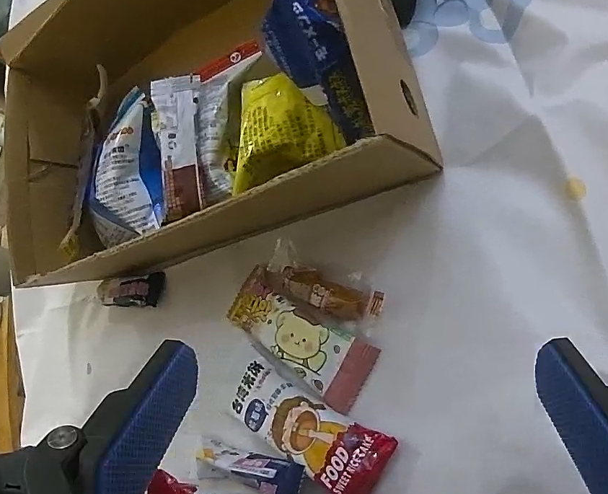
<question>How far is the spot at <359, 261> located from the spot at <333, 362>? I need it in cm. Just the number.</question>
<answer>5.2</answer>
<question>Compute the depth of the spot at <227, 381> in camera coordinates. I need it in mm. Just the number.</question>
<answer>253</answer>
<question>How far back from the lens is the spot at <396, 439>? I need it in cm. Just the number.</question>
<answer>18.7</answer>
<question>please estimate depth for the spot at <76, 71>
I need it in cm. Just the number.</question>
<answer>32.5</answer>
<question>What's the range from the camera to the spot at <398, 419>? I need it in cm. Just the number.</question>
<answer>19.1</answer>
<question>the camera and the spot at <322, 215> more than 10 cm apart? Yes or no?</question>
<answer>Yes</answer>
